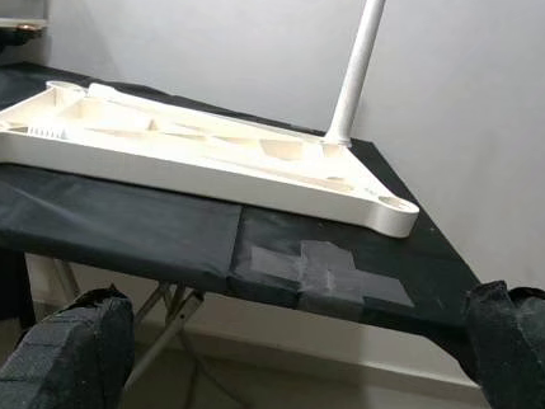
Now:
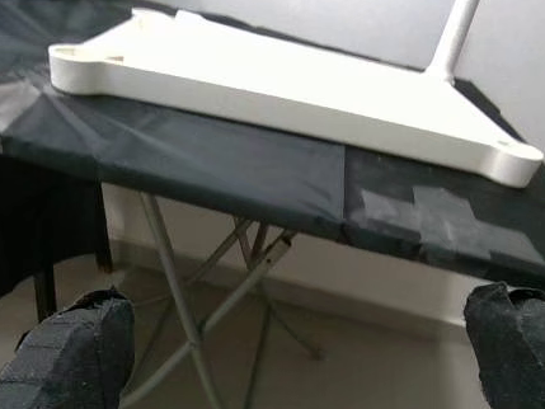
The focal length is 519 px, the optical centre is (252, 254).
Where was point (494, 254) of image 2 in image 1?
[368, 299]
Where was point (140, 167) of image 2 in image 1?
[36, 231]
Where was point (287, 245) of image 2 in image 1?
[200, 301]
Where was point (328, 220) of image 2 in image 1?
[215, 274]
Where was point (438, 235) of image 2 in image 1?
[318, 284]
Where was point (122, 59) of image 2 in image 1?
[26, 129]
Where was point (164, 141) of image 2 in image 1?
[64, 206]
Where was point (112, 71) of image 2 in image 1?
[16, 141]
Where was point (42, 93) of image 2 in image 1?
out of view
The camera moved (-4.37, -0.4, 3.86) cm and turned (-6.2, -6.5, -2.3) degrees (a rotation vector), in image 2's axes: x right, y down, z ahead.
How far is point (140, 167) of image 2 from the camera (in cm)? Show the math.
In image 1: (36, 231)
Lens distortion: small
Without the rotation = (36, 231) rotated by (6.2, 6.5, 2.3) degrees = (102, 169)
Parallax in x = 102 - 140 = -38 px
Pixels from centre = 102 - 252 = -150 px
Depth = (focal length * move right - pixels from centre * move ahead) / parallax = (519 * (-4.37) - (-150) * 3.86) / (-38) = (-2268.03 - (-579)) / (-38) = -1689.03 / (-38) = 44.4 cm
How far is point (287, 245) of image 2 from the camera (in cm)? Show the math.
In image 1: (200, 301)
Lens distortion: small
Without the rotation = (200, 301) rotated by (6.2, 6.5, 2.3) degrees = (258, 244)
Parallax in x = 258 - 287 = -29 px
Pixels from centre = 258 - 252 = 6 px
Depth = (focal length * move right - pixels from centre * move ahead) / parallax = (519 * (-4.37) - 6 * 3.86) / (-29) = (-2268.03 - 23.16) / (-29) = -2291.19 / (-29) = 79.0 cm
